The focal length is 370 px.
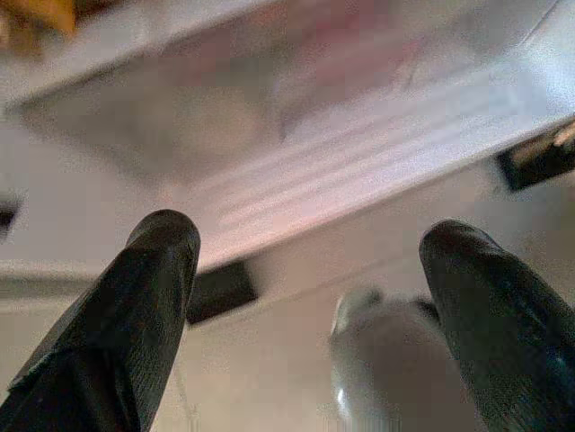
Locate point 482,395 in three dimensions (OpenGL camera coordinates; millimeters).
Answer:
(40, -38, -76)

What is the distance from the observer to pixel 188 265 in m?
0.091

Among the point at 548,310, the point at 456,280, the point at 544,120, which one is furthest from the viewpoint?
the point at 544,120

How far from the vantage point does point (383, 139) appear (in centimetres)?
48.5

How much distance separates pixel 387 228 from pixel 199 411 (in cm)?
40.1

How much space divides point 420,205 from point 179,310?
1.716ft

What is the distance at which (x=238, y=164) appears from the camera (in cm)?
49.5

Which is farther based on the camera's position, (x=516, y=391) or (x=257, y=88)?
(x=257, y=88)

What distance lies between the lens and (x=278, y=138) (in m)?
0.485

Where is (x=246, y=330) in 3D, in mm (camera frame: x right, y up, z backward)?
(-69, -177, -563)

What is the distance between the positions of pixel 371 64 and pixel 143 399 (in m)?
0.414

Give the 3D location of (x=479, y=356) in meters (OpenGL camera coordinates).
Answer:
(0.040, -0.030, -0.076)

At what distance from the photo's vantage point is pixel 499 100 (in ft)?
1.565

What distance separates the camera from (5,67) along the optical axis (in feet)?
0.719

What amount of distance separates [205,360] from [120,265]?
548mm

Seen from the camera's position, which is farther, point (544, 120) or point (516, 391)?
point (544, 120)

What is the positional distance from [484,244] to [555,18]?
507 millimetres

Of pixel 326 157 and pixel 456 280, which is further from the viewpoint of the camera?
pixel 326 157

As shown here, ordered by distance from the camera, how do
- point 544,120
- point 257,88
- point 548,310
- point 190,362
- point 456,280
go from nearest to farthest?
point 548,310, point 456,280, point 257,88, point 544,120, point 190,362

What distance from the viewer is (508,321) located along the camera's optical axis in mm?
65

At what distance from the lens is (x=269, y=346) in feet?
1.822

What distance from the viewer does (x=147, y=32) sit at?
22.6 cm

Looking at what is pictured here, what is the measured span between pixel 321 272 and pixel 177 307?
1.601ft
